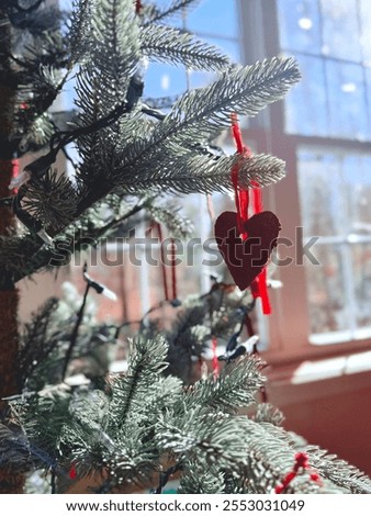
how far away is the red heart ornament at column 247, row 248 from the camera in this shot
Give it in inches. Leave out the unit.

24.7

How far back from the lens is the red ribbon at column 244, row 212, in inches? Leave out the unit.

25.2

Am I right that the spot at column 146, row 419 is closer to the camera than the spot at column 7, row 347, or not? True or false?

true

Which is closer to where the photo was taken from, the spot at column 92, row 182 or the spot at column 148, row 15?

spot at column 92, row 182

